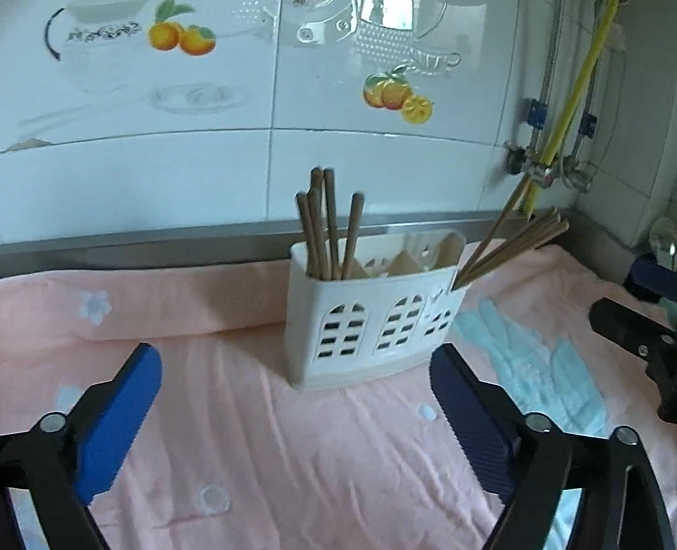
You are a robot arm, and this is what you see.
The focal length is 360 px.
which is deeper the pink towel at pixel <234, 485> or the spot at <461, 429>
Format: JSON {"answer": "pink towel at pixel <234, 485>"}
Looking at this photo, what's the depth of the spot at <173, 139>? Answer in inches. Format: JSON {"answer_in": 12.2}
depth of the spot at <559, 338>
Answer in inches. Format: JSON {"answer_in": 18.9}
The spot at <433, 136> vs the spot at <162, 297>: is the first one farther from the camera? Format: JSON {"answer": true}
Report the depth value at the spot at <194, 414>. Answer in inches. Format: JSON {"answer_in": 12.1}
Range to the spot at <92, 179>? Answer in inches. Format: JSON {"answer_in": 11.6}
